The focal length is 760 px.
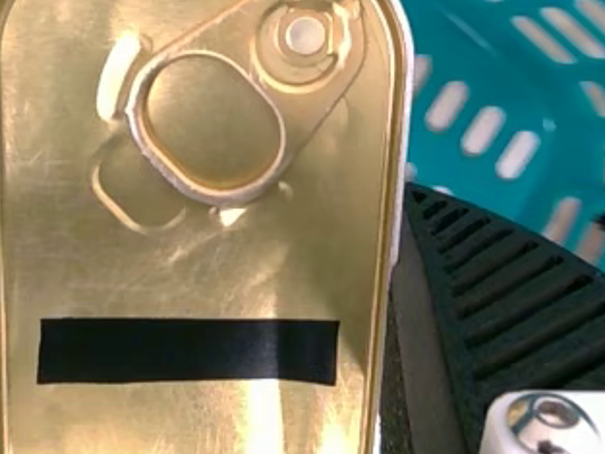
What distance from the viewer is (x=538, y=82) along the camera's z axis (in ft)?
0.950

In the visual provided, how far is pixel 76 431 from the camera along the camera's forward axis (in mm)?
107

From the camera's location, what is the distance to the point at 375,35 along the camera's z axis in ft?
0.333

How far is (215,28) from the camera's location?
98 millimetres

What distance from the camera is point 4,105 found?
0.096 m

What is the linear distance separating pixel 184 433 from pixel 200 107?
0.046m

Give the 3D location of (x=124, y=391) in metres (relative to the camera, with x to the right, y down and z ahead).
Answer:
(-0.025, 0.023, 0.107)

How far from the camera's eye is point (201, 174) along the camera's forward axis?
0.336 feet

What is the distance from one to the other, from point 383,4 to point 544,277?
0.135ft

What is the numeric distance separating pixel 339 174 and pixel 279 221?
0.035 ft

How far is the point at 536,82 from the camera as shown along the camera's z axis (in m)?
0.291

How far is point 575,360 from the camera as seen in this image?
8.6 cm

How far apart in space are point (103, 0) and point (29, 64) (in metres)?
0.013

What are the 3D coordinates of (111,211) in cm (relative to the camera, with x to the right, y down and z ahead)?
(-2.6, -0.2, 10.2)

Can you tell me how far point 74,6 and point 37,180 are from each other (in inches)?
0.93

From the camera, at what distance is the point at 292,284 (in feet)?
0.355

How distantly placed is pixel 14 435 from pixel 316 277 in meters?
0.047

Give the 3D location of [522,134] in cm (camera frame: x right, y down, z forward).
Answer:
(8.6, -3.7, 30.1)
